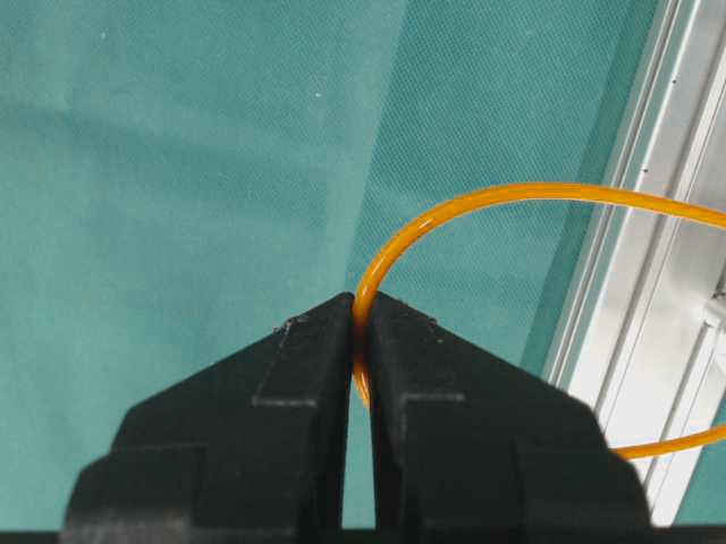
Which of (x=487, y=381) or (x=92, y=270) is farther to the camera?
(x=92, y=270)

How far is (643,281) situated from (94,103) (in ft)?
0.68

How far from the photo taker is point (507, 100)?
0.881ft

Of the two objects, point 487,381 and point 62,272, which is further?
point 62,272

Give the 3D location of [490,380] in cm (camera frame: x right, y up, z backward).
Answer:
(1.7, -1.2, -9.4)

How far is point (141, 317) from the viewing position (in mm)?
289

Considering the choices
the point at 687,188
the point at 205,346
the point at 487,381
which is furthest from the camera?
the point at 205,346

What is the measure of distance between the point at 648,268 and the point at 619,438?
67 mm

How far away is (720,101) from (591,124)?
4.4 cm

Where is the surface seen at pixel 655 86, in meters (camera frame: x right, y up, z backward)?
(0.101, 0.067, -0.250)

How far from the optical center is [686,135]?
247 mm

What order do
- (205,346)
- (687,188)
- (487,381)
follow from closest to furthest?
(487,381) → (687,188) → (205,346)

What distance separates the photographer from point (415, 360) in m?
0.10

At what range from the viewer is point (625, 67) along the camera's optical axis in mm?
266

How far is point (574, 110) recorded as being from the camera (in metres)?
0.27

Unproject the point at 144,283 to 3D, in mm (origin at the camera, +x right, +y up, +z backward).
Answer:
(-82, 0, -285)

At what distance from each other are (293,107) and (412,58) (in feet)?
0.15

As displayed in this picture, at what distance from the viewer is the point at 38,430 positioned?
30.3 cm

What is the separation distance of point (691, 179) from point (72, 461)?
26.5 centimetres

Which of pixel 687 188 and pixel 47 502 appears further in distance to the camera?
pixel 47 502

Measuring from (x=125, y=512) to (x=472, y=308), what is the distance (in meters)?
0.24

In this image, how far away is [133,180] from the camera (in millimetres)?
273

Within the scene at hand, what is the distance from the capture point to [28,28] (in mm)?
255
